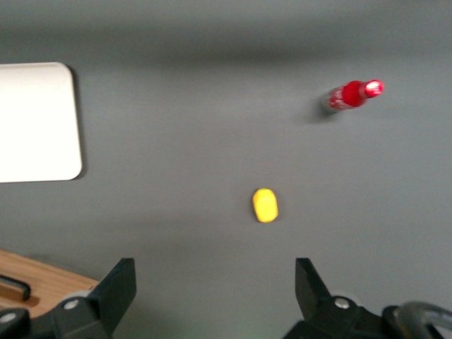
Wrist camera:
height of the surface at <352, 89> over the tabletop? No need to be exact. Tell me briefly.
Its height is 132 millimeters.
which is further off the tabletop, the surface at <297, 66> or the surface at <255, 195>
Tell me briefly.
The surface at <255, 195> is higher.
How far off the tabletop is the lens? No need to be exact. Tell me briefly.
The camera is at 633 millimeters.
